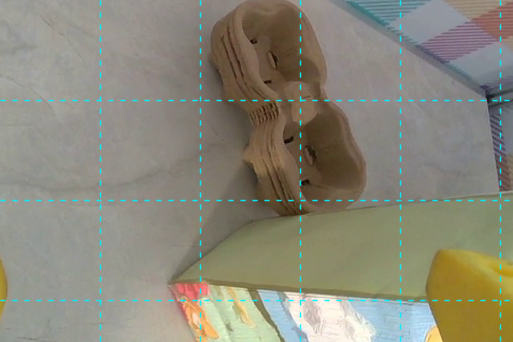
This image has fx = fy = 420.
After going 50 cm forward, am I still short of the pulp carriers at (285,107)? Nope
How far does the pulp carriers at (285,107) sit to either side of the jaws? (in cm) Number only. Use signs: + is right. 6.7
